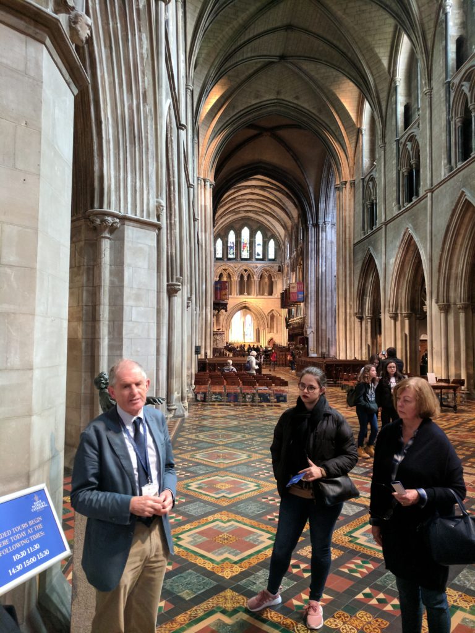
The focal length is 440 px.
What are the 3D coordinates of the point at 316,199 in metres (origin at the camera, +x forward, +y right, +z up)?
(34.59, 6.23, 9.19)

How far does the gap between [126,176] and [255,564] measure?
5.61 metres

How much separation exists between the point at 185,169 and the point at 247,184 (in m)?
28.8

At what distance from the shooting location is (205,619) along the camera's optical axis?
9.03 ft

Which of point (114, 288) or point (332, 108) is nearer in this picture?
point (114, 288)

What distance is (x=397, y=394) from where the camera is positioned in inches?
89.4

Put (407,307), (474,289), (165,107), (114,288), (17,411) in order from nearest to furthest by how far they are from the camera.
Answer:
(17,411)
(114,288)
(165,107)
(474,289)
(407,307)

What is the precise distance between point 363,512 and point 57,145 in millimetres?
4404

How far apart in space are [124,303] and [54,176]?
3757 mm

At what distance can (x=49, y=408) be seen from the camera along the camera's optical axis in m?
2.82

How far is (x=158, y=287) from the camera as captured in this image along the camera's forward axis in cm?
805

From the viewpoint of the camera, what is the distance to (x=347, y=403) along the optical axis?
6531 mm

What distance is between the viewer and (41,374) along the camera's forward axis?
2697 millimetres

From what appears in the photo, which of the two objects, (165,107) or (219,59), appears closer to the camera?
(165,107)

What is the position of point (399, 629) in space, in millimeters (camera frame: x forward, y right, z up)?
(2662, 979, -1890)

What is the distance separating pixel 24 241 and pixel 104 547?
173cm

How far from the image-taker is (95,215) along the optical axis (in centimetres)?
640

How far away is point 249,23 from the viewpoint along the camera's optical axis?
19359 millimetres

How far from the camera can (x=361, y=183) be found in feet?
79.4

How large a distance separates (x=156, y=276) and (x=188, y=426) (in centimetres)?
332

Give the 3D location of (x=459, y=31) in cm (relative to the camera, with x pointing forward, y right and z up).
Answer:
(1468, 737, 947)

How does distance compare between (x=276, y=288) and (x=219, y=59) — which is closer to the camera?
(x=219, y=59)

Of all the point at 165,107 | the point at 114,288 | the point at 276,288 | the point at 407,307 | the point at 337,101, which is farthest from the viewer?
the point at 276,288
